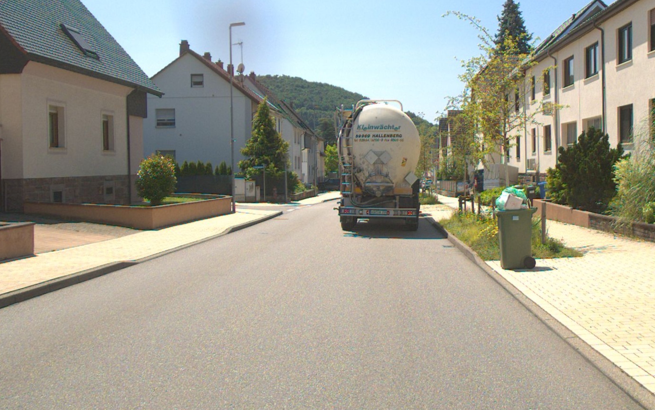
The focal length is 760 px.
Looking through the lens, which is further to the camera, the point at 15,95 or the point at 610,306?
the point at 15,95

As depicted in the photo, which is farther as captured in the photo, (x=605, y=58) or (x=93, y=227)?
(x=605, y=58)

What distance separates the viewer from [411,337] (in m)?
7.80

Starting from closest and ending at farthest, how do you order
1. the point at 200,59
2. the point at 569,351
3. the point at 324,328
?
the point at 569,351 → the point at 324,328 → the point at 200,59

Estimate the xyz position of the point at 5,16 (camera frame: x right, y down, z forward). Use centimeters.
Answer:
(-975, -544, 2355)

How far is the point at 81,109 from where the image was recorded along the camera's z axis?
26.8 metres

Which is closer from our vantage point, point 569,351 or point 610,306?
point 569,351

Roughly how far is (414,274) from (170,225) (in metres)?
13.2

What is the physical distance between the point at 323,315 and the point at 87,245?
10221 millimetres

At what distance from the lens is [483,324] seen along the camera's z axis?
27.6ft

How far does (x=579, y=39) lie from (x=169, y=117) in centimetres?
3384

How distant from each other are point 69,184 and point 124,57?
371 inches

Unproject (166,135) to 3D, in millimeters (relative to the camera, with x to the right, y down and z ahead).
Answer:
(-12048, -4940, 57632)

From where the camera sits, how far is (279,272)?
1313 cm

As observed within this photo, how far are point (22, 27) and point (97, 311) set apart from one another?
1750cm

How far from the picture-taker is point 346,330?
26.5 feet

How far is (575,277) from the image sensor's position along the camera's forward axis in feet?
38.3

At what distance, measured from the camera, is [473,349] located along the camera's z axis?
23.5 ft

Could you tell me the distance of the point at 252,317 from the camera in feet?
29.0

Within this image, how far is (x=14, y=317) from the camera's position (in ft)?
29.5

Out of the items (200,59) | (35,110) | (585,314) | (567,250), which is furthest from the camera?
(200,59)

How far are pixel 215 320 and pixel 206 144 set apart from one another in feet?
163

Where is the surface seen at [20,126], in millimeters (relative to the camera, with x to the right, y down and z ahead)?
(-9001, -2192, 22851)
